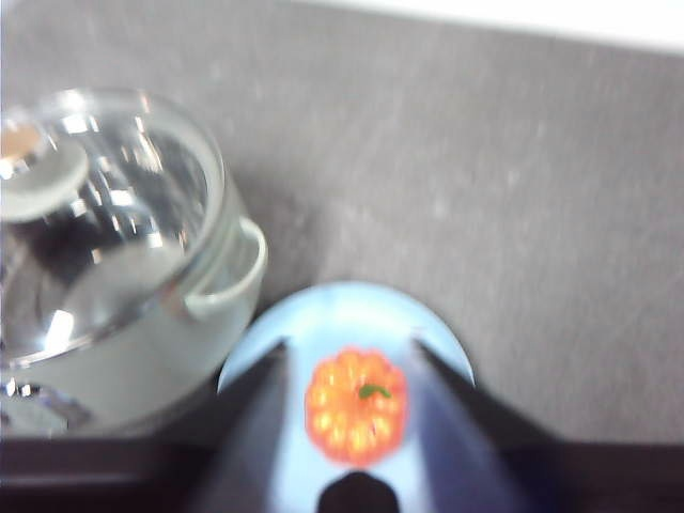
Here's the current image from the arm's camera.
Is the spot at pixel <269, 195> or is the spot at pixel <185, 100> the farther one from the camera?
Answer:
the spot at pixel <185, 100>
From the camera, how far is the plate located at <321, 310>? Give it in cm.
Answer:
roughly 42.2 cm
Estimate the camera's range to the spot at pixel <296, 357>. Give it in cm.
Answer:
roughly 40.9 cm
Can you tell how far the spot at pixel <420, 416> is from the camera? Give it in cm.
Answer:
roughly 11.7 cm
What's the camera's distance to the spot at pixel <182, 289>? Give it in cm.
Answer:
roughly 30.5 cm
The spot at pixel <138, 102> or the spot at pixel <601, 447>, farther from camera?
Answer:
the spot at pixel <138, 102>
